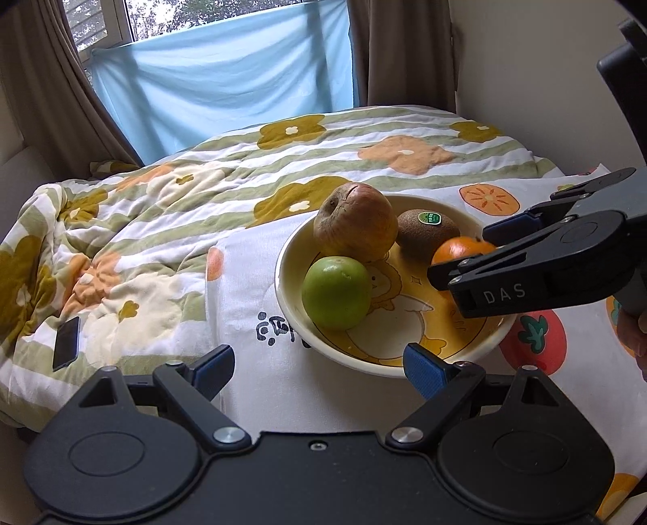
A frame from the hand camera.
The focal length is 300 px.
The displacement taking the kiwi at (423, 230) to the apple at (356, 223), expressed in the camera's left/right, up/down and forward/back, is 6 centimetres to the left, 0 centimetres up and 2 centimetres back.
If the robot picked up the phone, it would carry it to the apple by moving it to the right in the frame.
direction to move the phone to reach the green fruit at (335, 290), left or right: right
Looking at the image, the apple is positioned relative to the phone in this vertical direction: up.
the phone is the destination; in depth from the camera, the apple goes farther
